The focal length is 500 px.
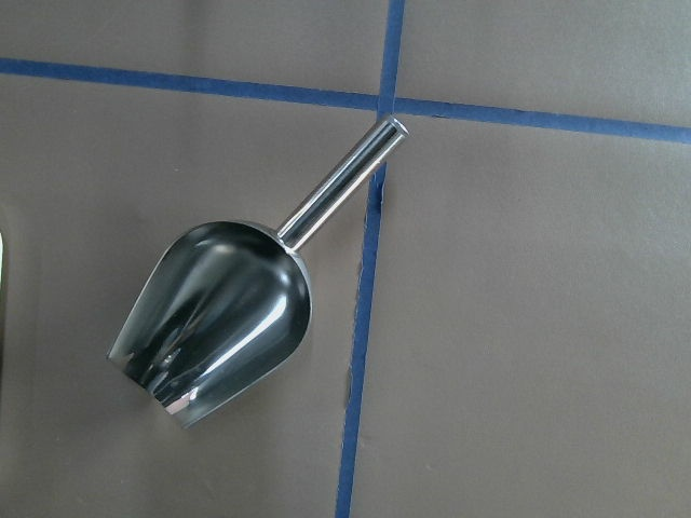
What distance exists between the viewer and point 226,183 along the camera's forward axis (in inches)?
13.10

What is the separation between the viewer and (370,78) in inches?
12.93

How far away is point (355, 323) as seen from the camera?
34.1cm

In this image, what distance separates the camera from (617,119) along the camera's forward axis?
1.089ft

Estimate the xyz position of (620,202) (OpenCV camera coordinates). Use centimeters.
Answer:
(18.4, -3.7, 33.6)

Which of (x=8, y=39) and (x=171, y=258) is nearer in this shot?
(x=171, y=258)

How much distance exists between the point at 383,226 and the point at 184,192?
13.5 cm

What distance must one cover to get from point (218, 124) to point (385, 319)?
0.172 meters

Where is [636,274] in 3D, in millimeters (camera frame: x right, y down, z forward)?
(198, 12, 340)

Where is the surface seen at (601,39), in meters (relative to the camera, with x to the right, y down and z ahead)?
(0.168, -0.144, 0.328)

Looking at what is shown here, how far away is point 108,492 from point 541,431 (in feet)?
1.003

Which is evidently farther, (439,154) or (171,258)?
(439,154)

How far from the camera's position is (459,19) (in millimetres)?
326

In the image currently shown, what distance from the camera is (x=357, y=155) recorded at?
28.1cm

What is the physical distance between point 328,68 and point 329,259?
0.126 meters

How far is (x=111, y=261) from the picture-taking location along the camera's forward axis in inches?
13.24

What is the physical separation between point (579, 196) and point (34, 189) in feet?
1.196

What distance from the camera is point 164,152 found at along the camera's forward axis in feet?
1.085

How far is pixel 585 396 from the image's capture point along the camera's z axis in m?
0.347

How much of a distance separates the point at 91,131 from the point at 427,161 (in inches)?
8.78
